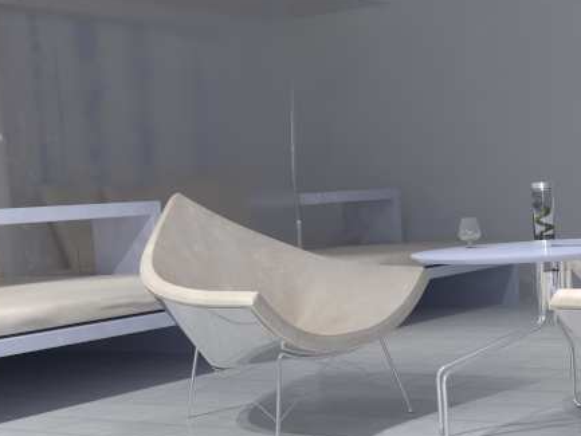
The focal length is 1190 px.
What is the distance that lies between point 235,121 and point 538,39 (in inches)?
104

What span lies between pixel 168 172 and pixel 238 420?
2.26 meters

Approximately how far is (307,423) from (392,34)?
4.81 meters

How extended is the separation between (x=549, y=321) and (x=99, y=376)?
2342 mm

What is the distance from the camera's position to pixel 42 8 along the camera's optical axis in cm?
644

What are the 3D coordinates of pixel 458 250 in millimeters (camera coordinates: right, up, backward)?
(496, -95, -3495)

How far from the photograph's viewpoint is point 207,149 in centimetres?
581

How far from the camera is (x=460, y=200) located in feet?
25.9

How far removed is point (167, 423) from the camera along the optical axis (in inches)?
157

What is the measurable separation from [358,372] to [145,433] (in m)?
1.23

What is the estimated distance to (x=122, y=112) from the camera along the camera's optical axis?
6128 mm

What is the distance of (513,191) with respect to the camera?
7.65 meters

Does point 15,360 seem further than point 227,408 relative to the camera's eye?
Yes

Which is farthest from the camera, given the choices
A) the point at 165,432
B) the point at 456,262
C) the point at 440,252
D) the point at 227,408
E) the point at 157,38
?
the point at 157,38

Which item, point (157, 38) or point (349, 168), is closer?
point (157, 38)

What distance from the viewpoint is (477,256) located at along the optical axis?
3079mm

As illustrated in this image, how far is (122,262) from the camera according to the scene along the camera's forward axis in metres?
6.03

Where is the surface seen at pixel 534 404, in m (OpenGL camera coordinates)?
(0.79, -0.61, -3.79)

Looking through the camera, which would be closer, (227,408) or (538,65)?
(227,408)

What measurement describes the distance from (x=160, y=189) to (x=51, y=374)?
43.8 inches

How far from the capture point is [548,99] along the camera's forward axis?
7.48m

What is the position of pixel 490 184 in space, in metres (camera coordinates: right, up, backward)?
(1.31, 0.22, -7.75)

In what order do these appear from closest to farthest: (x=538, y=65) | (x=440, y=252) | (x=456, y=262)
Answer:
(x=456, y=262) → (x=440, y=252) → (x=538, y=65)
